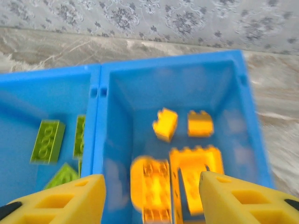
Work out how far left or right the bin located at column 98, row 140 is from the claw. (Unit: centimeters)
5.0 cm to the left
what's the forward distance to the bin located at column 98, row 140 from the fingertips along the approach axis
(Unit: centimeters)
7.7 cm
